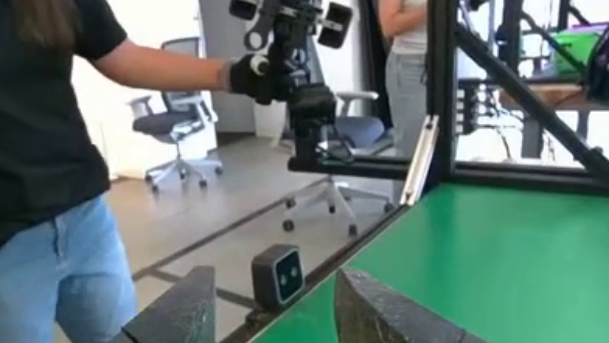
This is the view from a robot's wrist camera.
Operator: I'd like to know which is nearer the camera: point (188,224) or point (198,34).
Robot: point (188,224)
Operator: Estimate how far from the lens point (382,337) is. (in metres) Number only.
Robot: 0.08
Operator: Is point (201,202) more remote from the camera than point (53,261)? Write 1 for yes and 0 for no.
Robot: 1
Operator: What depth does the camera see point (39,131) at? (in metres) Number only.
Robot: 0.61
Operator: Point (188,224) to point (117,129), how far? (in metres) Number only.
Robot: 1.56
Operator: In this picture, how far from the camera is point (117,129)? (in metres) Number only.
Robot: 4.38
